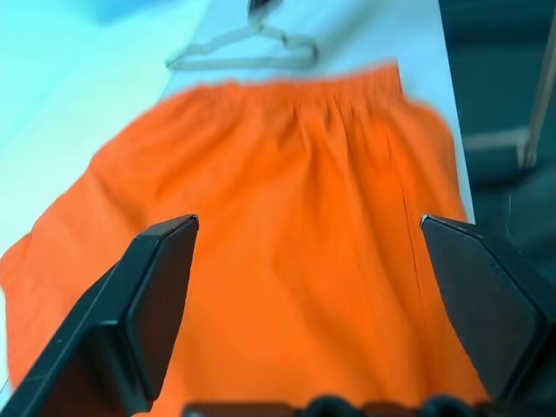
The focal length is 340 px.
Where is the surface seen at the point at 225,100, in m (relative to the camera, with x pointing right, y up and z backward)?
(-0.062, 0.124, -0.400)

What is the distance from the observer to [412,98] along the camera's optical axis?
0.316 m

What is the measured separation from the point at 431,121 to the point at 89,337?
0.265m

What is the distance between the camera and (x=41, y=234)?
0.354 metres

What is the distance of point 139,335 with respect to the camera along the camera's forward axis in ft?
0.214

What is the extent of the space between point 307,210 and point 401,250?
0.256 feet

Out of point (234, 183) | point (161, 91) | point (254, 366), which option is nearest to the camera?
point (254, 366)

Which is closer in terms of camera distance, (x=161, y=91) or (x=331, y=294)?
(x=331, y=294)

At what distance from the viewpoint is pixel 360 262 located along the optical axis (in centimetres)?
22.6

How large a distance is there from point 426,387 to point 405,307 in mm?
42

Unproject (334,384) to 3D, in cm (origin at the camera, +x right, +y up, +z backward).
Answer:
(3.1, -10.0, -19.3)

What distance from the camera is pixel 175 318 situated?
3.37 inches

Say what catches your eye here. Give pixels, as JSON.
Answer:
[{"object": "wire hanger", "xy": [247, 48]}]

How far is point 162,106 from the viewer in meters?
0.415

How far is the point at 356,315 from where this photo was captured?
213 mm

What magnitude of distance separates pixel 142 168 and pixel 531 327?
38.3 cm

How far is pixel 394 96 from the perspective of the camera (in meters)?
0.288

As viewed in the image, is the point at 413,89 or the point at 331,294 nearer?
the point at 331,294
